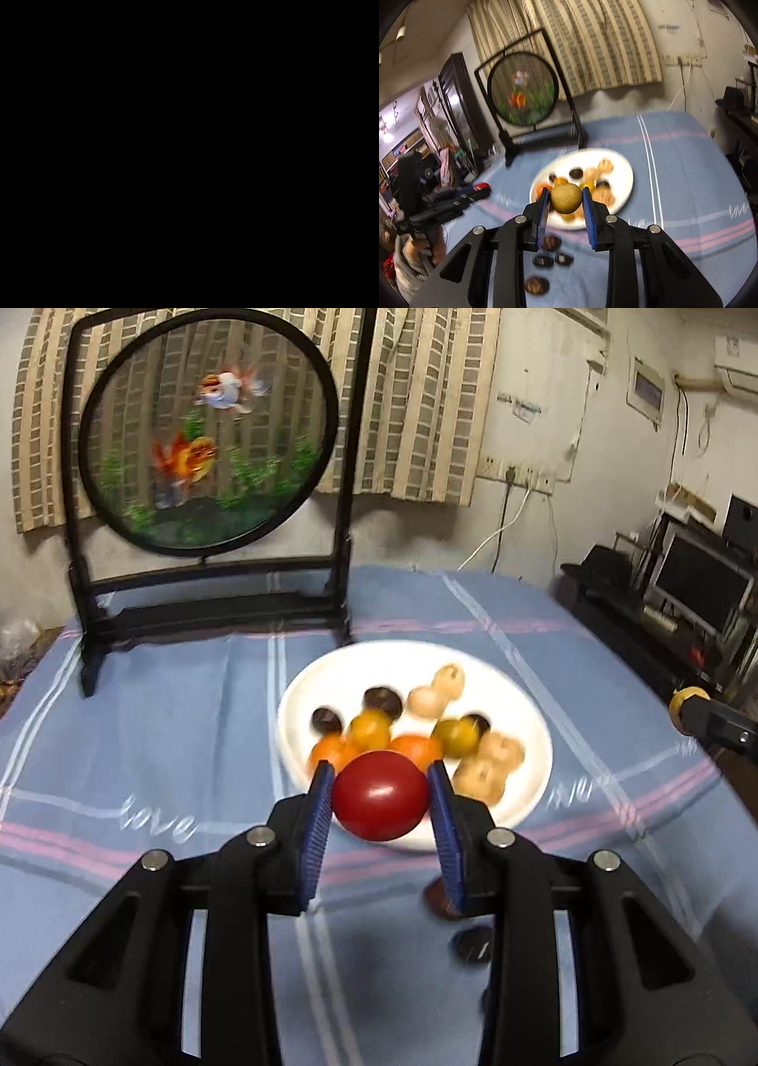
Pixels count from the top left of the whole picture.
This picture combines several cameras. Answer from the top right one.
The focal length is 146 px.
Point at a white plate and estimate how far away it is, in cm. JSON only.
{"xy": [623, 175], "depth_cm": 32.2}
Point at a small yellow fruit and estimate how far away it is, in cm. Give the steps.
Pixel: (566, 198)
Edges: (565, 183), (567, 214)
Apparent size = sqrt((567 - 565)^2 + (214 - 183)^2) = 31 px
Real size: about 2.6 cm
Depth = focal length * real size / apparent size = 146 * 2.6 / 31 = 12.2 cm
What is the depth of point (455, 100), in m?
1.29
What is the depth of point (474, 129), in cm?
138.7
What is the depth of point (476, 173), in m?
1.76
